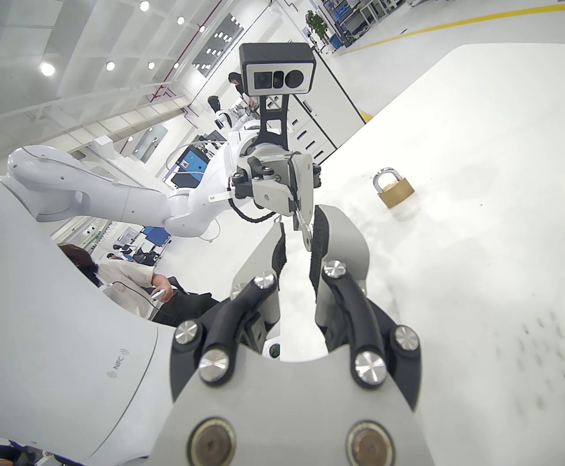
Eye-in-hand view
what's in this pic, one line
A robot gripper and a second white robot arm at a white table with a brass padlock on it, in a bright workshop-like space.
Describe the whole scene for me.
A wrist camera looks past a two-finger gripper at a white tabletop with a brass padlock on it. A white robot arm with its own gripper and a camera on it faces this one across the table. Behind are a seated person holding something, a couple of other people, and a large bright indoor workspace with ceiling lights.
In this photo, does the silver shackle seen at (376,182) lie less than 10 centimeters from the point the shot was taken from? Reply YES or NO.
NO.
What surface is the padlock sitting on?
It's on a plain white tabletop.
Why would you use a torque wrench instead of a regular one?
It lets you tighten a bolt to a set torque so you don't over- or under-tighten it.
